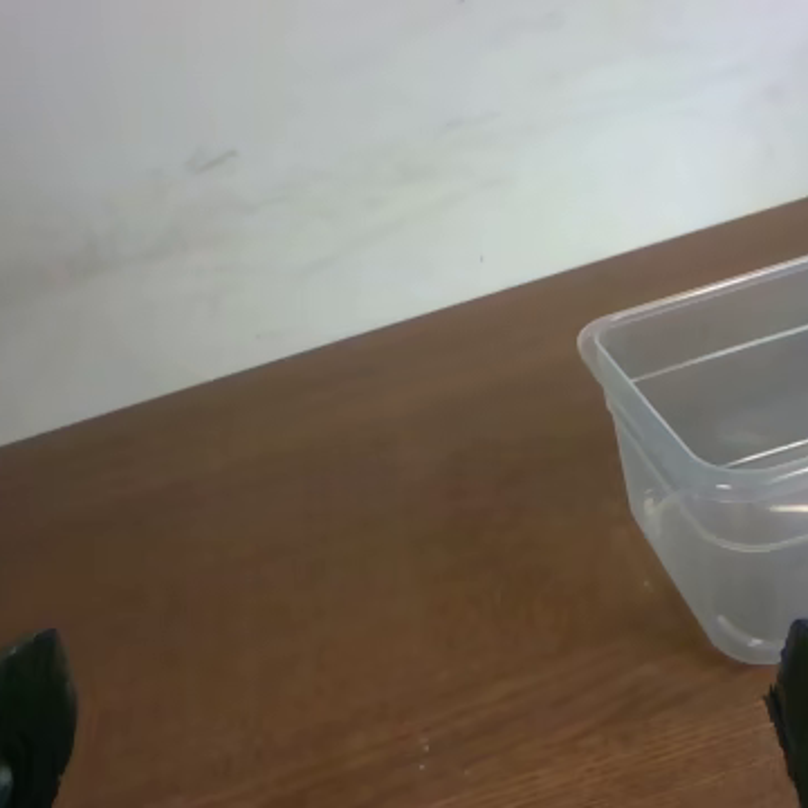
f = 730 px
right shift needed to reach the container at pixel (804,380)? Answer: Yes.
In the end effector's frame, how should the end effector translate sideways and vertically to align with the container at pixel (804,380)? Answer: 17.9 cm to the right / 7.0 cm down.
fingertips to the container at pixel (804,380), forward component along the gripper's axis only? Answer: 24.8 cm.
